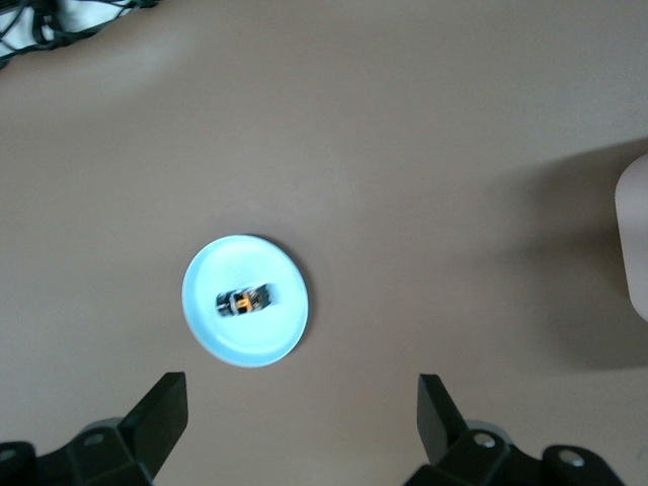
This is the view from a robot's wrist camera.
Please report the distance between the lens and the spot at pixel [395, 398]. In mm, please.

526 millimetres

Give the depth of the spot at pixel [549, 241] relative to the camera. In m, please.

0.453 metres

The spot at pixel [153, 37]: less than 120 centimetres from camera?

Yep

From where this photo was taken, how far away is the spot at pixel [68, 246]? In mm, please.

611 millimetres

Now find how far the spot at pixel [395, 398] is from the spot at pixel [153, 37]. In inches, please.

23.1 inches

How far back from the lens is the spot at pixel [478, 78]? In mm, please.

444 millimetres

